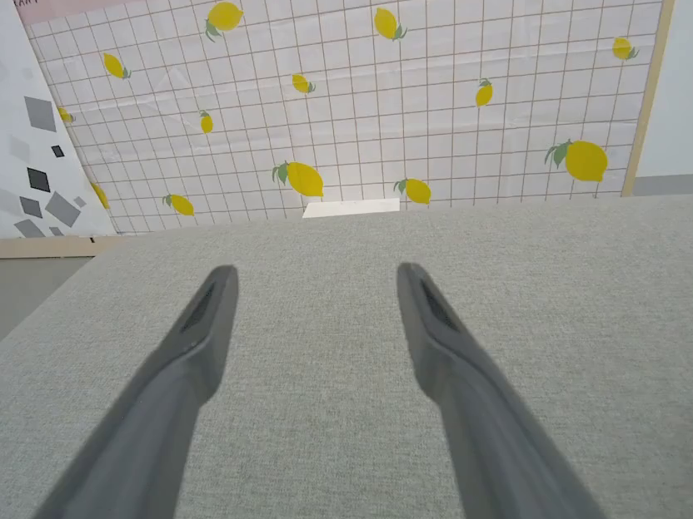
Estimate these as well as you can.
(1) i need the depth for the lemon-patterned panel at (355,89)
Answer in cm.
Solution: 85.5 cm
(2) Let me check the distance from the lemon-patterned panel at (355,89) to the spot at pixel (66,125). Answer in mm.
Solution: 733 mm
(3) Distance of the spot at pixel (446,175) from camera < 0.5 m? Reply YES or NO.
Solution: NO
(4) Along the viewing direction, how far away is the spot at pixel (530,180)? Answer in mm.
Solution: 933 mm
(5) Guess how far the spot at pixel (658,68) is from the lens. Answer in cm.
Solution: 78.5 cm
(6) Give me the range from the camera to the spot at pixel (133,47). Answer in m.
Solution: 0.836 m
